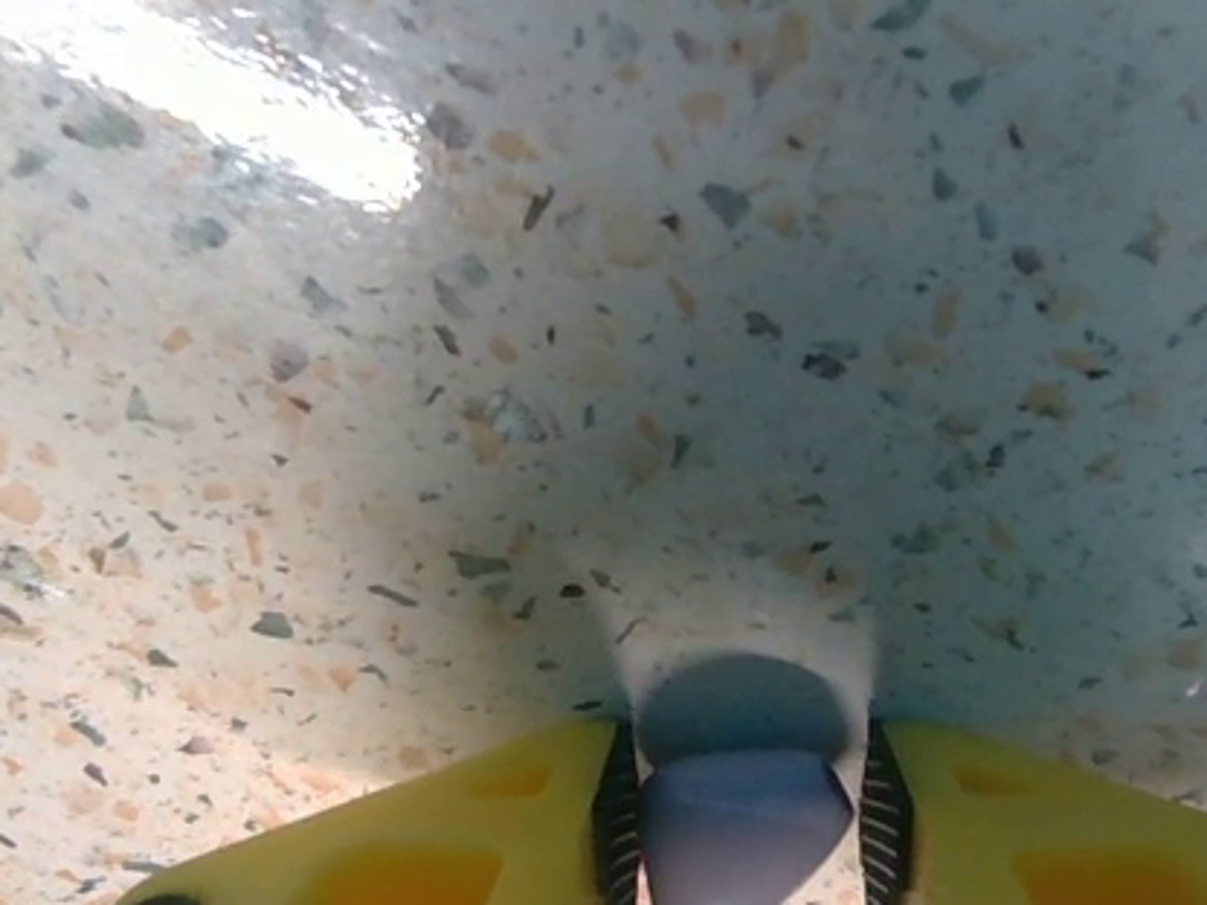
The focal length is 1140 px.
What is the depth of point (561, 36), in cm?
6.2
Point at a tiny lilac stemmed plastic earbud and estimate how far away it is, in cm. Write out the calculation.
Pixel: (738, 828)
Opposite edges: (647, 880), (828, 855)
Apparent span = √((828 - 647)² + (880 - 855)²) = 183 px
Actual span ≈ 1.4 cm
Depth = focal length × actual span / apparent span = 1140 × 1.4 / 183 = 8.7 cm
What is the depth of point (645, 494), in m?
0.078
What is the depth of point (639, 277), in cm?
6.9
